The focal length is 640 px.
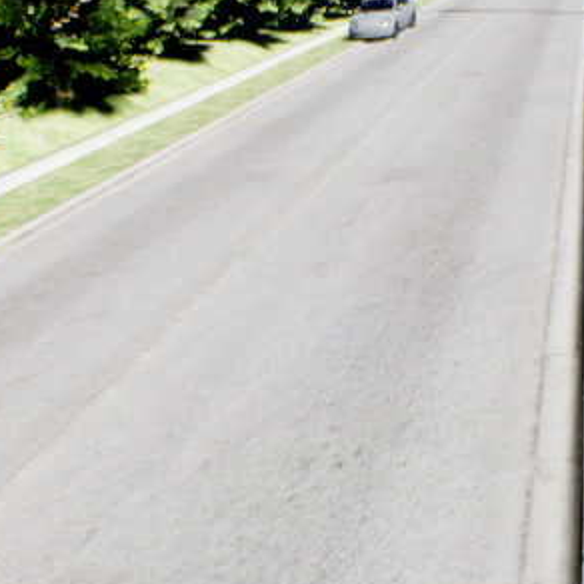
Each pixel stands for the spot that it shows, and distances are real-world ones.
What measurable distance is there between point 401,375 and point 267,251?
3442 mm

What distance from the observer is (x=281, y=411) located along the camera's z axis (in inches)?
227

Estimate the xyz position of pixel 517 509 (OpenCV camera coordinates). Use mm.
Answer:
(1538, 1439, 4389)

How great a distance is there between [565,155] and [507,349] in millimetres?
5623

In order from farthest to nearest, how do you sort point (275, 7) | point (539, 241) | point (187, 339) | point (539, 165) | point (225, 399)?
1. point (275, 7)
2. point (539, 165)
3. point (539, 241)
4. point (187, 339)
5. point (225, 399)

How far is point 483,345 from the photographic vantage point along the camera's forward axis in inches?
237

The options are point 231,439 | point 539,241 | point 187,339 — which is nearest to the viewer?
point 231,439

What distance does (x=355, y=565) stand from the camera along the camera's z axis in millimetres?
4305

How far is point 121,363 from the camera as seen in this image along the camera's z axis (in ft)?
22.9

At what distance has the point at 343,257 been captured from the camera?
8181 mm

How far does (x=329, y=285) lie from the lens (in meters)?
7.60

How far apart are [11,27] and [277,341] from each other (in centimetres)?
1443

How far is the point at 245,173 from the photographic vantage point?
12.1 m

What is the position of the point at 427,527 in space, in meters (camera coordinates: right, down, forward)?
(0.93, 1.54, 4.43)

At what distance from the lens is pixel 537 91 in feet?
46.0

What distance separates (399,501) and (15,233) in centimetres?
854

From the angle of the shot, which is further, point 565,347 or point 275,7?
point 275,7

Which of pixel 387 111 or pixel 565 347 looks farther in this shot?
pixel 387 111

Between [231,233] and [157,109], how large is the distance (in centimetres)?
1073

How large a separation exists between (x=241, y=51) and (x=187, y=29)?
14.6 feet

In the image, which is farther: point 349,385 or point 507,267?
point 507,267

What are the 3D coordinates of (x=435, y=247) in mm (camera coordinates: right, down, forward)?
(1840, -595, 7963)

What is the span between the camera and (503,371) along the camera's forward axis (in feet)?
18.5
